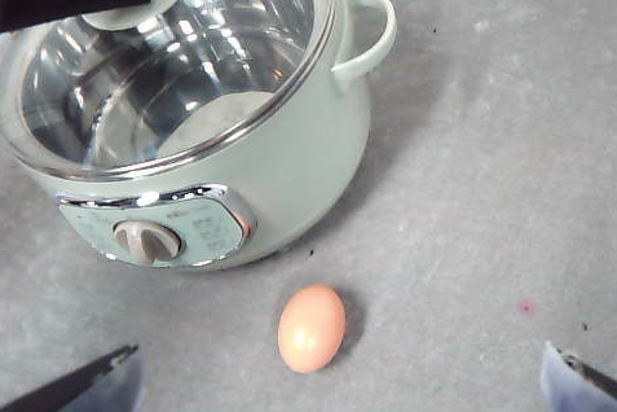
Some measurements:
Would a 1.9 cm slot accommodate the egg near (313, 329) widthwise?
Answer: No.
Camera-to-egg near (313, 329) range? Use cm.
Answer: 36.7
